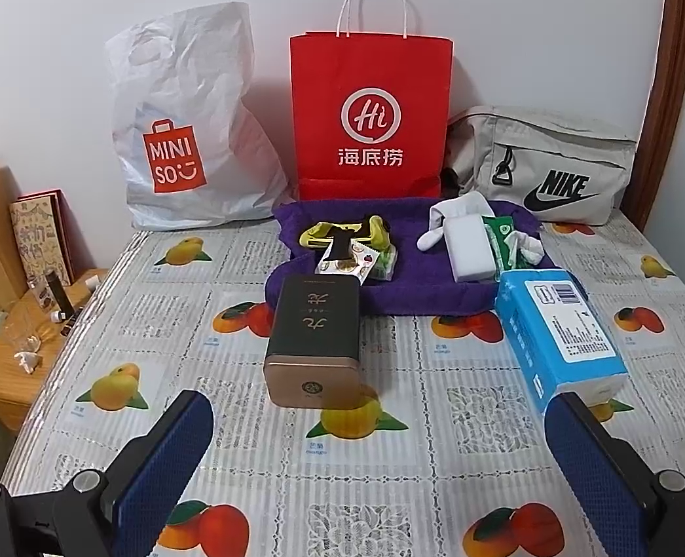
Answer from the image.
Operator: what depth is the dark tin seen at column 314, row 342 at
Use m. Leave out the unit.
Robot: 0.338
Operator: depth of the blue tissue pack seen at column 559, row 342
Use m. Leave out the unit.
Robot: 0.333
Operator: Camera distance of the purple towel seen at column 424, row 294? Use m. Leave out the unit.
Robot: 0.430
